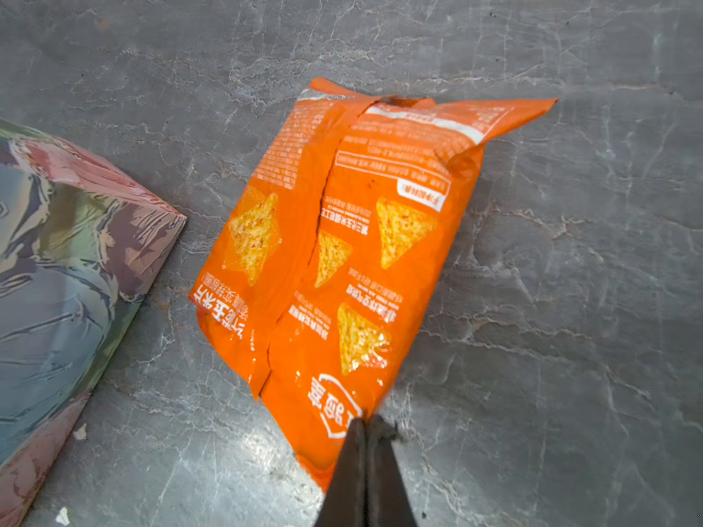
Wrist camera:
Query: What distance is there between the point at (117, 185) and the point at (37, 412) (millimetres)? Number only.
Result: 110
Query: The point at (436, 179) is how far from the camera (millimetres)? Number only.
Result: 100
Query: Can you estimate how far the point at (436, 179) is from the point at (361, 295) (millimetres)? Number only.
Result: 43
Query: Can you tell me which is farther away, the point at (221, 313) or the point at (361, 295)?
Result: point at (221, 313)
